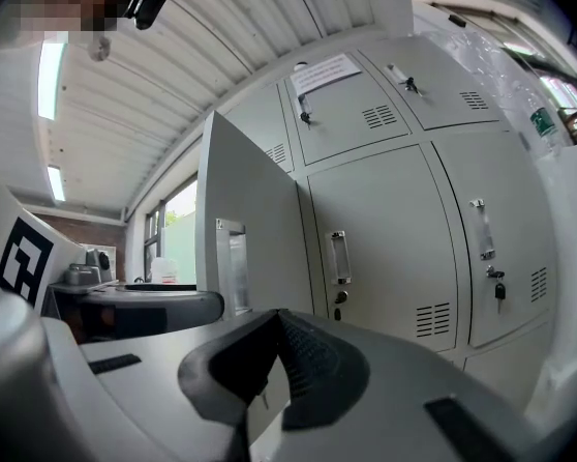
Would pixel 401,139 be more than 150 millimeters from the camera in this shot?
yes
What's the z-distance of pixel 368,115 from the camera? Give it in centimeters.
30.9
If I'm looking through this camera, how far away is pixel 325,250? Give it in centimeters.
32.4
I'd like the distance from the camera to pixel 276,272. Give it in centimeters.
21.0
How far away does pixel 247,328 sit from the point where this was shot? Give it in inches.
3.0
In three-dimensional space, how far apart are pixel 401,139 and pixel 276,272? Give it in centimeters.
37.1
